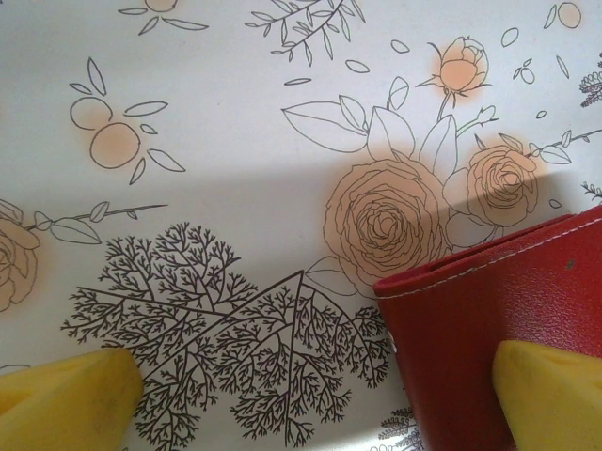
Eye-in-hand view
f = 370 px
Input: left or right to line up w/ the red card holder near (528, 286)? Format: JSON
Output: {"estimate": "right"}
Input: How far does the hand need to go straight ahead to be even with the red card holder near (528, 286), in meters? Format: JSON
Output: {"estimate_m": 0.01}
